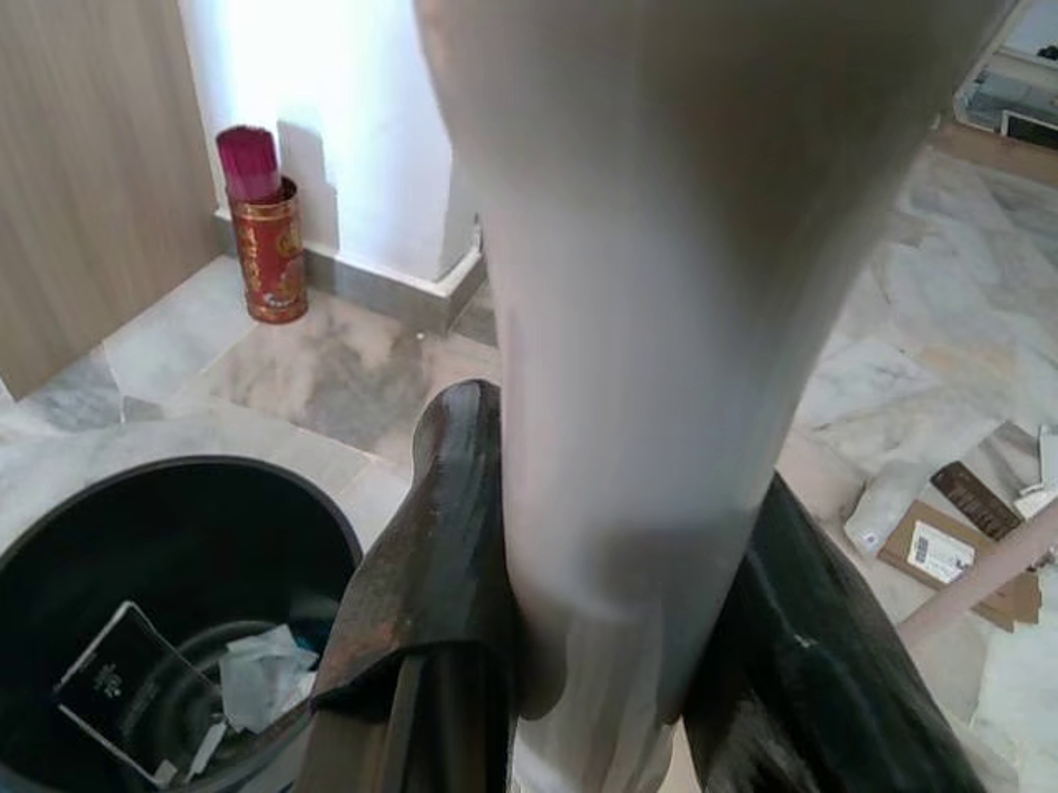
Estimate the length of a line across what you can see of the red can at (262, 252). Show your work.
Physical size ~ 9.4 cm
Edge pixels: (238, 255), (301, 248)
Size in pixels = sqrt((301 - 238)**2 + (255 - 248)**2) = 63 px
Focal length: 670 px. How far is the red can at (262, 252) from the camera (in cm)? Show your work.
Distance from the camera = focal length * physical size / size in pixels = 670 * 9.4 / 63 = 100.0 cm
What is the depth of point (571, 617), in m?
0.060
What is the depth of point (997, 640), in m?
0.990
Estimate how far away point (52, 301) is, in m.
0.926
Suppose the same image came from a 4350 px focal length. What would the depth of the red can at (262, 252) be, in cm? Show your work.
Distance from the camera = focal length * physical size / size in pixels = 4350 * 9.4 / 63 = 649.0 cm
